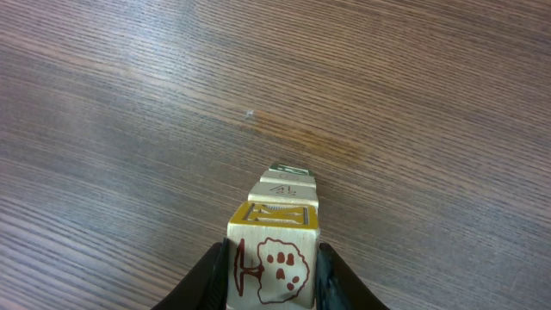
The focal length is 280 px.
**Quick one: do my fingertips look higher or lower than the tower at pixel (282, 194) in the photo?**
lower

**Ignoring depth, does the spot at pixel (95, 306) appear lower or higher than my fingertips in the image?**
lower

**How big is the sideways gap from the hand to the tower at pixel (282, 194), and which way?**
right by 0.4 centimeters

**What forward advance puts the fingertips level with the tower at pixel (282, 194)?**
3.6 centimeters

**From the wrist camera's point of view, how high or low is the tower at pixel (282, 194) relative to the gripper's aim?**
up by 0.2 centimeters

